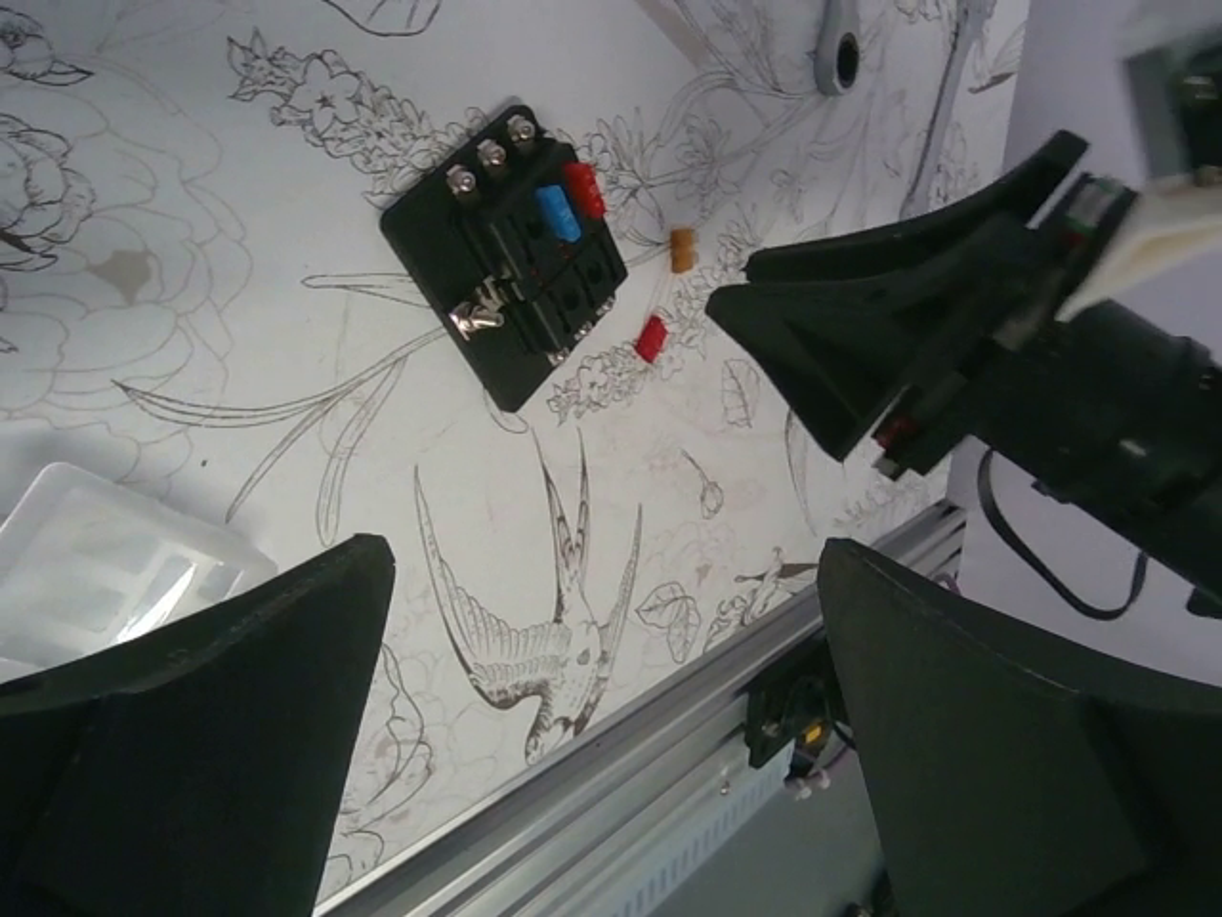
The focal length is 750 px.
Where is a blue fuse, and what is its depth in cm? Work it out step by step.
Position in the image: (554, 205)
Edges: (545, 185), (572, 242)
Size in pixels = √((572 − 545)² + (242 − 185)²) = 63 px
Real size ≈ 2.0 cm
Depth = focal length × real size / size in pixels = 750 × 2.0 / 63 = 23.8 cm
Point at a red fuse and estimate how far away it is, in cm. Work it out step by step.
Position in the image: (579, 172)
Edges: (575, 162), (593, 219)
Size in pixels = √((593 − 575)² + (219 − 162)²) = 60 px
Real size ≈ 1.9 cm
Depth = focal length × real size / size in pixels = 750 × 1.9 / 60 = 23.8 cm
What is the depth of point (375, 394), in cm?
24.0
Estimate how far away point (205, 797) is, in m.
0.082
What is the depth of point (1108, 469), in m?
0.216
